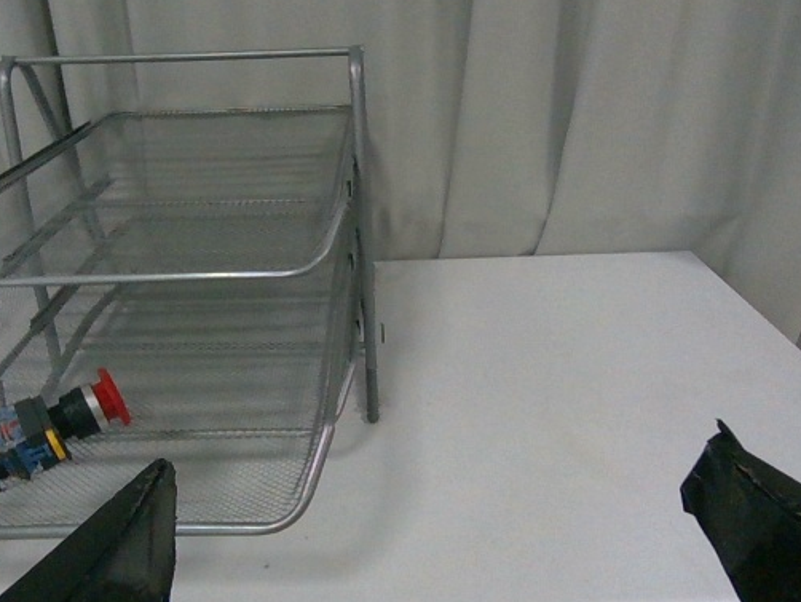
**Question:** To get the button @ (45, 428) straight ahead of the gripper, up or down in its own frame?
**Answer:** Down.

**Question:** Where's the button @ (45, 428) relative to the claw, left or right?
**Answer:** left

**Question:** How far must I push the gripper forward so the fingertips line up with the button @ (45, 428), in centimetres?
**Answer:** Approximately 19.1 cm.

